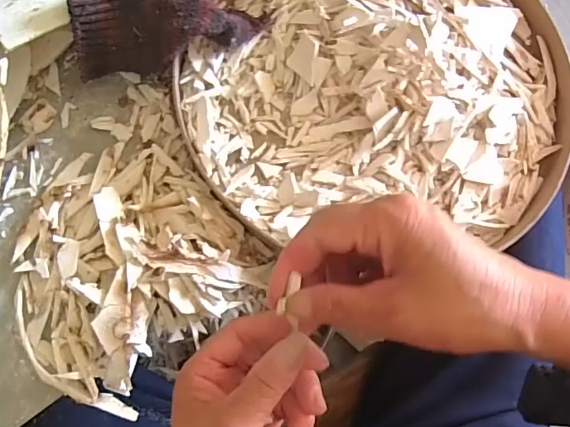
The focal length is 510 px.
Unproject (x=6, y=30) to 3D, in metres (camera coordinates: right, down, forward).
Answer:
(-0.202, -0.139, 0.314)

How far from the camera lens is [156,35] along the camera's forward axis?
0.320m

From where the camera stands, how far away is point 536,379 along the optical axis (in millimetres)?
258

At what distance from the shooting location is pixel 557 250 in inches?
16.85

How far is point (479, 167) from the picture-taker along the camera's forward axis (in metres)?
0.361

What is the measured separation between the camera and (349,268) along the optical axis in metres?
0.269

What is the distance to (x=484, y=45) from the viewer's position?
1.195ft

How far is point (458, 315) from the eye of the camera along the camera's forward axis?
209 millimetres

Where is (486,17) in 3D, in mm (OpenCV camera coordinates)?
(154, -166, 372)

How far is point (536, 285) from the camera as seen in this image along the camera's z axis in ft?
0.693

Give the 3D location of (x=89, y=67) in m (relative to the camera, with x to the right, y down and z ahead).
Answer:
(-0.145, -0.112, 0.349)

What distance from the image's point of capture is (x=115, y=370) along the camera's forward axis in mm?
334
